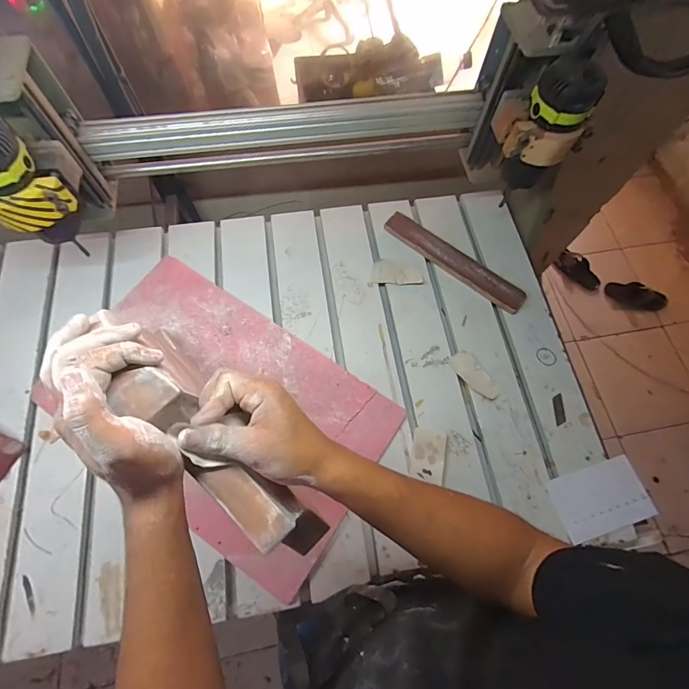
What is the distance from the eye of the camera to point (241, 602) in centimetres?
52.9

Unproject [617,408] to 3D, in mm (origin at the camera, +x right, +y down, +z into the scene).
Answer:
(1023, 241, 1397)

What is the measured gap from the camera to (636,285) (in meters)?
1.549

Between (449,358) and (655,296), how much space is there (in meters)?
1.401

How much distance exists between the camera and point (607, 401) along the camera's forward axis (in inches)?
55.63

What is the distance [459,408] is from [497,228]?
37.4 centimetres

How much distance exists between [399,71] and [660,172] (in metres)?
1.745

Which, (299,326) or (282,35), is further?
(282,35)

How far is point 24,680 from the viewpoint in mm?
1107

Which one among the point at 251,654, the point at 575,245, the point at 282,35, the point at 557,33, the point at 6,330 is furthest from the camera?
the point at 282,35

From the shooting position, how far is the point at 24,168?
464 millimetres

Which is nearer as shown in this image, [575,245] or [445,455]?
[445,455]

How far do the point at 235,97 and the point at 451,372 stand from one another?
0.855 meters

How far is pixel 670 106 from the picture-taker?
35.25 inches

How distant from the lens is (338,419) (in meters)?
0.615

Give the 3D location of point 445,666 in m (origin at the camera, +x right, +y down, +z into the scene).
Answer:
(0.081, 0.257, 0.298)

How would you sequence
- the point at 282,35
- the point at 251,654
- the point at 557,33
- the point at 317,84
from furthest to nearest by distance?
the point at 282,35
the point at 251,654
the point at 317,84
the point at 557,33

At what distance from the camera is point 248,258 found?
2.428 ft

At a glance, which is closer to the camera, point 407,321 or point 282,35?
point 407,321

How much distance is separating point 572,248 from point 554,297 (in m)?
0.278

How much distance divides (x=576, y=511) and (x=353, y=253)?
0.585 meters

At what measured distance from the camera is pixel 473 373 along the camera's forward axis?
2.155 ft

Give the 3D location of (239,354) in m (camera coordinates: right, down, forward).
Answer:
(-0.184, 0.018, 0.652)
